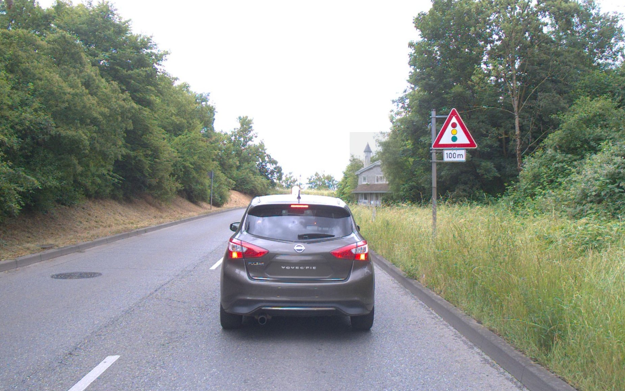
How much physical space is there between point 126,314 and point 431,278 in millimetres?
4594

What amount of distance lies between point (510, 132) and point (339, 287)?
26.6 m

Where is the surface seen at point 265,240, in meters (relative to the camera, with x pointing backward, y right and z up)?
(-5.86, -0.50, -0.46)

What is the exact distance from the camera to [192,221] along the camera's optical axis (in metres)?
27.8

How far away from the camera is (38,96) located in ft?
48.5

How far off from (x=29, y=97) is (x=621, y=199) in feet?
51.8

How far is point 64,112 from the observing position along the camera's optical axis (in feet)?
48.4

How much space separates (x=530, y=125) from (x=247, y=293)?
26939 mm

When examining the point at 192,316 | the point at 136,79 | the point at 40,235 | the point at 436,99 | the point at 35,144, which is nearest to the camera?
the point at 192,316

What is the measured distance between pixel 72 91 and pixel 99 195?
9.23 metres

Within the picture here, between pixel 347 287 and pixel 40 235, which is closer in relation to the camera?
pixel 347 287

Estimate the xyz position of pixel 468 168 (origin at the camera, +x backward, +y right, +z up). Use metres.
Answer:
(-35.26, 10.09, 1.69)

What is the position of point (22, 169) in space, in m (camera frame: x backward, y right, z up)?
(-13.92, -7.38, 0.62)

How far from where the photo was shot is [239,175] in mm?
70616

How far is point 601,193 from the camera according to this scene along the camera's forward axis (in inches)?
603

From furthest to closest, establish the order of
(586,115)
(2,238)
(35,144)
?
(586,115) > (35,144) > (2,238)

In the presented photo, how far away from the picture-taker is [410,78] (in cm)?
3148

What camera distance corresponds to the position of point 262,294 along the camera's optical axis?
573 centimetres

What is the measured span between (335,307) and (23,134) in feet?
37.1

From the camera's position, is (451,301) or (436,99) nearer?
(451,301)

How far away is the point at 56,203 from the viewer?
18838mm

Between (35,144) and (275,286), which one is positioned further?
(35,144)

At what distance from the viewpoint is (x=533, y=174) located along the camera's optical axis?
2136cm
